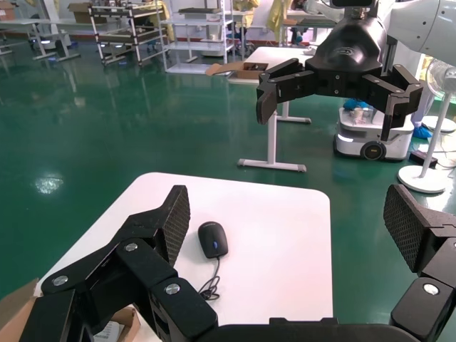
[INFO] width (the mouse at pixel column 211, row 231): 53 mm
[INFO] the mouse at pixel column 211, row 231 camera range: 632 mm
